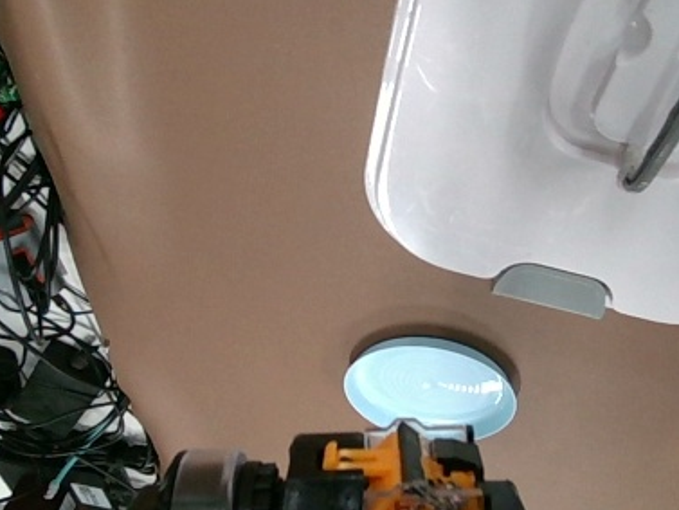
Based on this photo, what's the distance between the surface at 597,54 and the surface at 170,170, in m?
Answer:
about 0.406 metres
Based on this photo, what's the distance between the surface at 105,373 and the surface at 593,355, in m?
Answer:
about 0.594 metres
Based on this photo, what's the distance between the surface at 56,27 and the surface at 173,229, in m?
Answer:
about 0.208 metres
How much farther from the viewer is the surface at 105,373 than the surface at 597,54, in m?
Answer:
about 0.609 metres
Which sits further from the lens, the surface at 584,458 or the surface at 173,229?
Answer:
the surface at 584,458
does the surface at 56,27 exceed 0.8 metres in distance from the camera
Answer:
no
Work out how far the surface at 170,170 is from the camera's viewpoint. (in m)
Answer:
about 0.607 metres
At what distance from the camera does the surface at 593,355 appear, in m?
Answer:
about 0.670 metres
